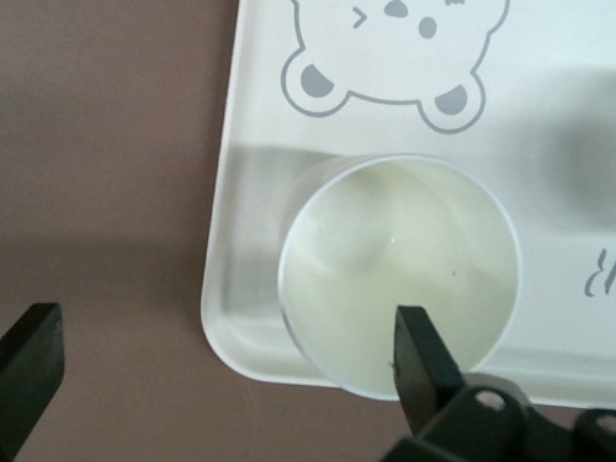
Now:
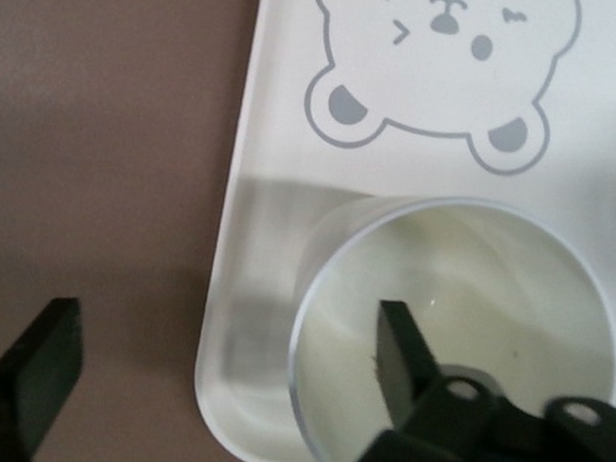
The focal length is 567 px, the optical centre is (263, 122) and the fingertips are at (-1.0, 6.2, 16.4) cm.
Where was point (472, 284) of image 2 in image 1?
[420, 221]
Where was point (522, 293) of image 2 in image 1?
[459, 228]
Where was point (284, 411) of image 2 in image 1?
[277, 335]
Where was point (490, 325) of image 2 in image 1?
[434, 251]
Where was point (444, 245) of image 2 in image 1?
[399, 192]
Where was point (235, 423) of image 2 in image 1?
[237, 348]
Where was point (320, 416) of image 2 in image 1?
[308, 332]
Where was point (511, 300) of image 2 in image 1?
[451, 233]
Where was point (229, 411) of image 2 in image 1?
[231, 339]
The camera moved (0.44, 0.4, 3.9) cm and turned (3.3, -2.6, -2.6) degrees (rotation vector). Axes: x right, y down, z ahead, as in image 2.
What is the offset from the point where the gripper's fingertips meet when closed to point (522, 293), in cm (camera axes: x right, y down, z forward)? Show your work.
Match in image 1: (459, 228)
Lens distortion: small
Corrected for the turn = (459, 228) rotated by (-3.3, 2.6, 2.6) degrees = (485, 274)
Disparity in x = 485 - 522 = -37 px
Pixels from centre = 485 - 263 = 222 px
Depth = (focal length × move right - pixels from centre × move ahead) / disparity = (567 × 0.44 - 222 × 3.9) / (-37) = (249.48 - 865.8) / (-37) = -616.32 / (-37) = 16.7 cm
Right of the camera = (x - centre x) × depth / focal length = (522 - 263) × 16.7 / 567 = 7.6 cm
Down from the camera = (y - centre y) × depth / focal length = (293 - 122) × 16.7 / 567 = 5.0 cm
Offset = (right, down, depth) - fingertips = (7.6, 5.0, 16.7) - (-1.0, 6.2, 16.4) = (8.6, -1.2, 0.3) cm
If I closed now, would that point be between the fingertips? no
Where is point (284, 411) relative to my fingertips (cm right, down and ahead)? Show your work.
Match in image 1: (277, 335)
Lens distortion: small
Corrected for the turn = (277, 335) rotated by (-3.3, 2.6, 2.6) degrees = (293, 375)
Disparity in y = 375 - 411 = -36 px
Pixels from centre = 375 - 122 = 253 px
Depth = (focal length × move down - pixels from centre × move ahead) / disparity = (567 × 0.4 - 253 × 3.9) / (-36) = (226.8 - 986.7) / (-36) = -759.9 / (-36) = 21.1 cm
Right of the camera = (x - centre x) × depth / focal length = (284 - 263) × 21.1 / 567 = 0.8 cm
Down from the camera = (y - centre y) × depth / focal length = (411 - 122) × 21.1 / 567 = 10.8 cm
Offset = (right, down, depth) - fingertips = (0.8, 10.8, 21.1) - (-1.0, 6.2, 16.4) = (1.8, 4.6, 4.7) cm
If I closed now, would that point be between the fingertips? no
